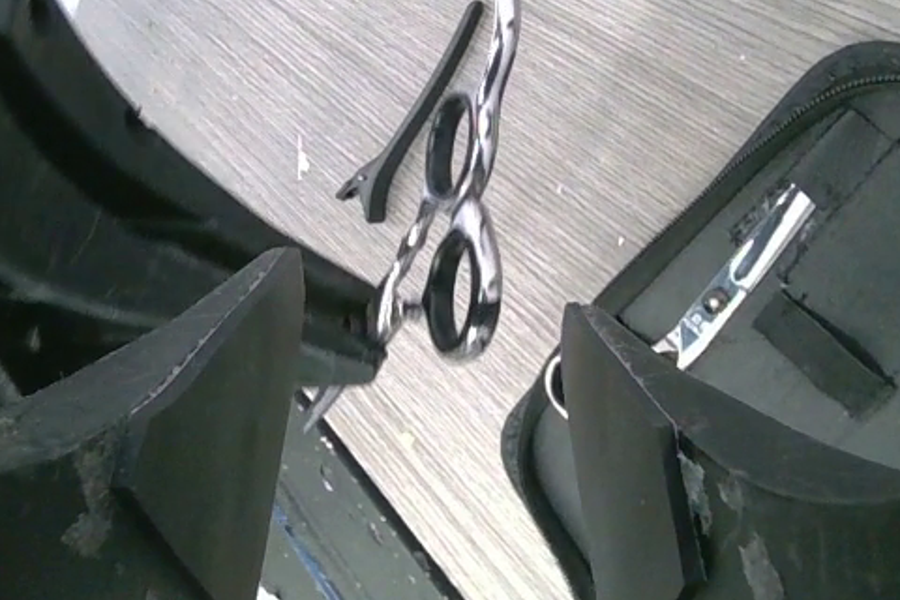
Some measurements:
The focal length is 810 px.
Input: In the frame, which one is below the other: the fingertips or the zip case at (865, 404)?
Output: The zip case at (865, 404)
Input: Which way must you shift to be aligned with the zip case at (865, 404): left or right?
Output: Right
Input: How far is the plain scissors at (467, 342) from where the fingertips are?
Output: 1.3 cm
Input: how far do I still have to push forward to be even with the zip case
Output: 3.0 cm
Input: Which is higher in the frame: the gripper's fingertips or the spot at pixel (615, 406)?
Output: The gripper's fingertips
